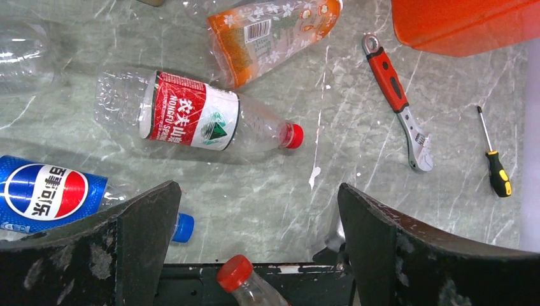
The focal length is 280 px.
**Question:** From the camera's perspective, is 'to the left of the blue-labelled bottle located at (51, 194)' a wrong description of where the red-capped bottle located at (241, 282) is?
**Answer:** yes

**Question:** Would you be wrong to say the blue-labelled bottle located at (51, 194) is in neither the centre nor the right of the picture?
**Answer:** no

